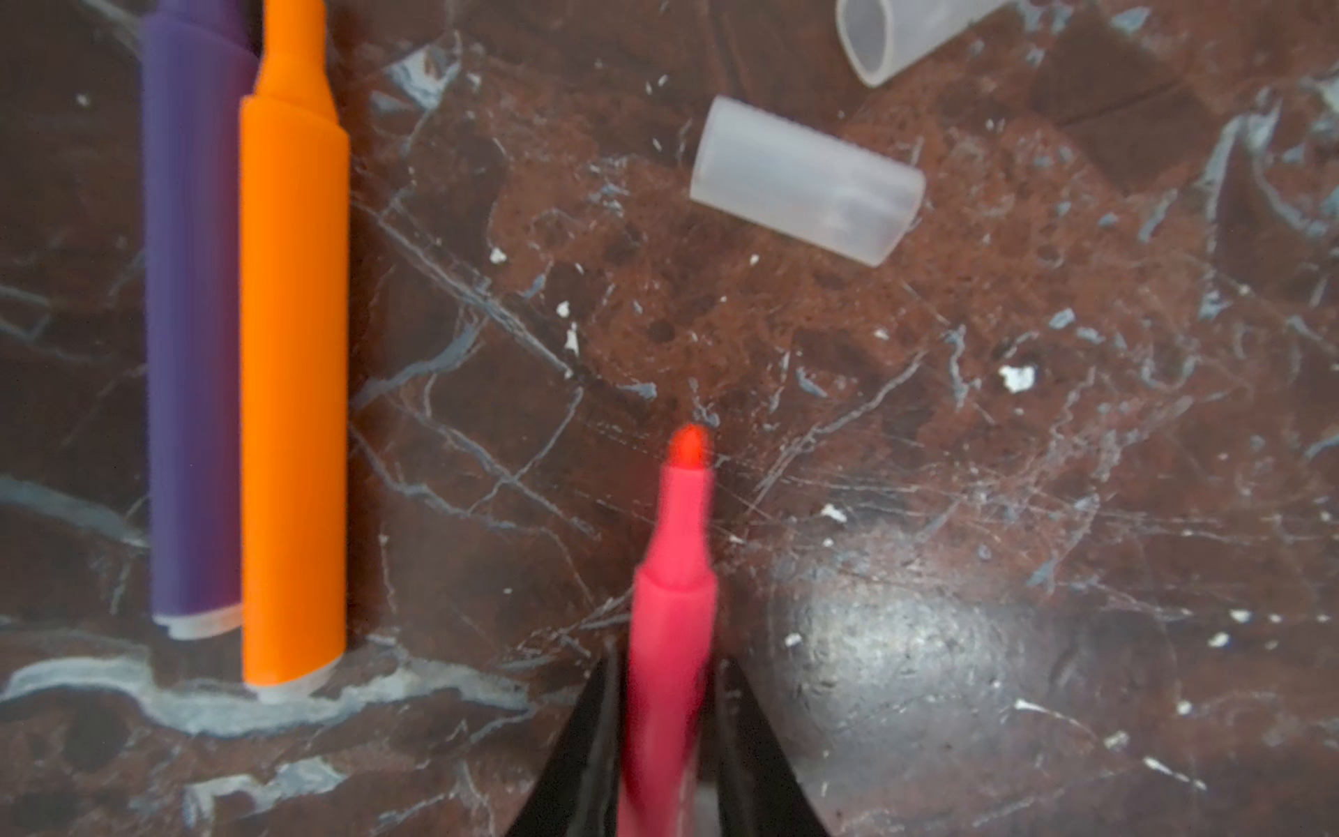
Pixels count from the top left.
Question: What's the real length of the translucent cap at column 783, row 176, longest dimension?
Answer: 3.6cm

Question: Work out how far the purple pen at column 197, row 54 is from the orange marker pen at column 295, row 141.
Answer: 2.0cm

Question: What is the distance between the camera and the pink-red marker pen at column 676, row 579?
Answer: 8.3cm

